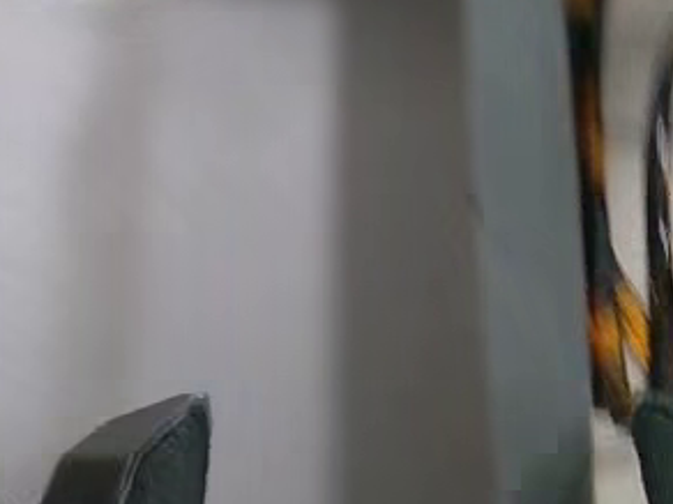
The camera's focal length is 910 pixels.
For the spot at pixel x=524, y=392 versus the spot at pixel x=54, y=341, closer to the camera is the spot at pixel x=524, y=392.
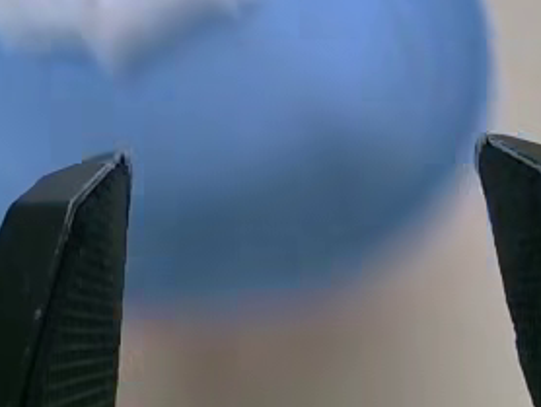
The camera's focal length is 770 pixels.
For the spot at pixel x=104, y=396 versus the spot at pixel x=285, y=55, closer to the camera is the spot at pixel x=104, y=396.
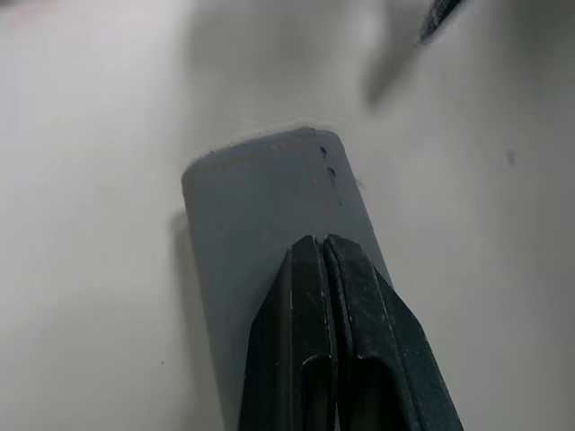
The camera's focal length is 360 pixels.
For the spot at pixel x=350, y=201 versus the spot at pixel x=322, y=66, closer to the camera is the spot at pixel x=350, y=201.
